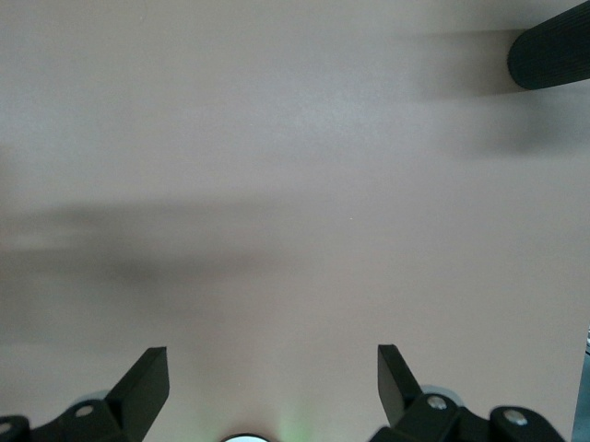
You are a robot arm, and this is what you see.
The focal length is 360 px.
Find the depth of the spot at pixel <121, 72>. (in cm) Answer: about 55.5 centimeters
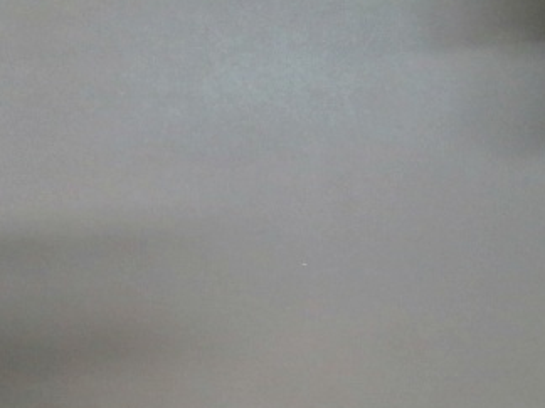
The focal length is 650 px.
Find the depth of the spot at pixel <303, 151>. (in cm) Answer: about 61.3 centimeters
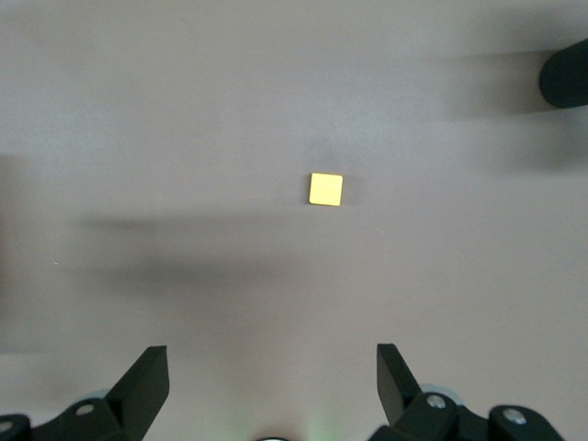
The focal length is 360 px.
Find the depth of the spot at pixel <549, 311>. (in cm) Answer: about 66.0 centimeters
